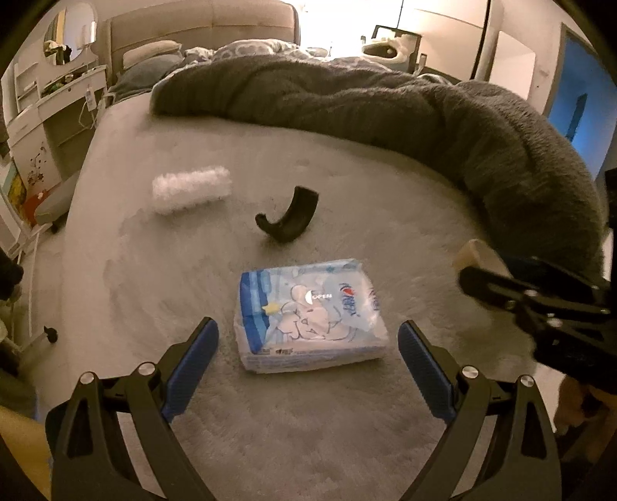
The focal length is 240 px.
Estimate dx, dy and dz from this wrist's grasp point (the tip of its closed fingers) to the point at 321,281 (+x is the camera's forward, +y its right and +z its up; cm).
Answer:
(-0.4, 0.8, 2.1)

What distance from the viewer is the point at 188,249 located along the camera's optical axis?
0.495 feet

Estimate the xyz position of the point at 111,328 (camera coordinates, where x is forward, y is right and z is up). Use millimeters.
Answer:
(105, -122, -46)

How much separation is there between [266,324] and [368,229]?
0.371 feet

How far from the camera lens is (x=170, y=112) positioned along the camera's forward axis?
33.8cm

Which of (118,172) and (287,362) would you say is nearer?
(287,362)

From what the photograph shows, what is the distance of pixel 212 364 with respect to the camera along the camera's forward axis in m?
0.104

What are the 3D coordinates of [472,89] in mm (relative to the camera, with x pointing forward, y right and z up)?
(260, 292, 291)

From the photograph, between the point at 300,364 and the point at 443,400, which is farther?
the point at 300,364

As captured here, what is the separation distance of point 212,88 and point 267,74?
3.59 inches

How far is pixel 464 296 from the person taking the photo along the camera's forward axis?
0.145 m

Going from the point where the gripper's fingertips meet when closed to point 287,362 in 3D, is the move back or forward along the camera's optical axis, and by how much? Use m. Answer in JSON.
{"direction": "back", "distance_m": 0.032}

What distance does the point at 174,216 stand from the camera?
0.171 meters

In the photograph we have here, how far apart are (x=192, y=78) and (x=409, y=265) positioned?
414mm

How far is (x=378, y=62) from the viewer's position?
1.202 metres

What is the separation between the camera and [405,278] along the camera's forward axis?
0.151 metres

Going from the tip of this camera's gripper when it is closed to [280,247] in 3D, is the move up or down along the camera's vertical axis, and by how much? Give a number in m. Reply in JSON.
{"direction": "up", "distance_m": 0.040}

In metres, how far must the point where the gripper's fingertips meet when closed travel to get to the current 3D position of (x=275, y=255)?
0.047

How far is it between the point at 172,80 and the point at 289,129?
25.0 cm

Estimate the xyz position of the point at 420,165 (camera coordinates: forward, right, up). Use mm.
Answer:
(264, 147, 115)

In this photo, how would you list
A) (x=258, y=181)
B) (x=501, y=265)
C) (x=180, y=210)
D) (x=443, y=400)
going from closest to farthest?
(x=443, y=400)
(x=501, y=265)
(x=180, y=210)
(x=258, y=181)

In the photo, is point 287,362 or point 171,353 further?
point 287,362

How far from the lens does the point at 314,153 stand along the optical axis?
25.6cm

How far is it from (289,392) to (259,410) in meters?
0.017

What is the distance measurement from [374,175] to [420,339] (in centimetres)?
19.2

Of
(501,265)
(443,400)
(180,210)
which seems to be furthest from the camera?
(180,210)

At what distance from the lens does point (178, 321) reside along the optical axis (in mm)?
117
